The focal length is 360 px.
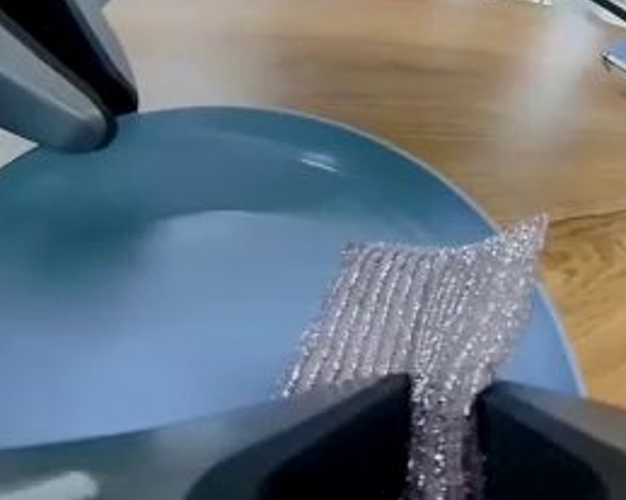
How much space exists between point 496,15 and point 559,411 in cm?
53.2

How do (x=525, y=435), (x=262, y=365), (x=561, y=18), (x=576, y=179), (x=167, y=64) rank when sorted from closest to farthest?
(x=525, y=435), (x=262, y=365), (x=576, y=179), (x=167, y=64), (x=561, y=18)

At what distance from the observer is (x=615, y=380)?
0.400 ft

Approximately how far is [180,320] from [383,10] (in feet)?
1.272

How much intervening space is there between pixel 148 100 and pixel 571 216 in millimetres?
283

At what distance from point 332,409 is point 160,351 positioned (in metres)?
0.075

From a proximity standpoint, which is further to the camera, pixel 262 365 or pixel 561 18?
pixel 561 18

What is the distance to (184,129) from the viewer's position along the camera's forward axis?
0.178 metres

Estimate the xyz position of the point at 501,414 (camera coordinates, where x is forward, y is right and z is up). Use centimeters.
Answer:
(8.0, 4.4, -4.3)

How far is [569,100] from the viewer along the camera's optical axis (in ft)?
0.874

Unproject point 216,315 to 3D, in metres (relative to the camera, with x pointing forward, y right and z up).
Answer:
(0.144, -0.037, -0.025)

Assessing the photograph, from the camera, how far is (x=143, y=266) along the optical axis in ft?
0.513

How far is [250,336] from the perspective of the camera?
13.9 centimetres

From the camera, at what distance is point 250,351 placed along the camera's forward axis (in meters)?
0.136

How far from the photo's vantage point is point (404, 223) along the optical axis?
0.164 m

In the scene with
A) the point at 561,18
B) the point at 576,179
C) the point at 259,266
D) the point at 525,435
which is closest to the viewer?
the point at 525,435

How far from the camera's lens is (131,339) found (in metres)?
0.139

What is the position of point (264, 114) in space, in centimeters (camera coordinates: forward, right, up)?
(18.1, -2.6, 6.6)

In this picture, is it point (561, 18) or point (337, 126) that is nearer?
point (337, 126)

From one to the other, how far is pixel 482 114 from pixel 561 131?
0.237 ft

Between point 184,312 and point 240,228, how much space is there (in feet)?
0.142

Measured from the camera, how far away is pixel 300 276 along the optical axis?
154mm

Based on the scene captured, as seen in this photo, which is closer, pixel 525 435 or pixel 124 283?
pixel 525 435
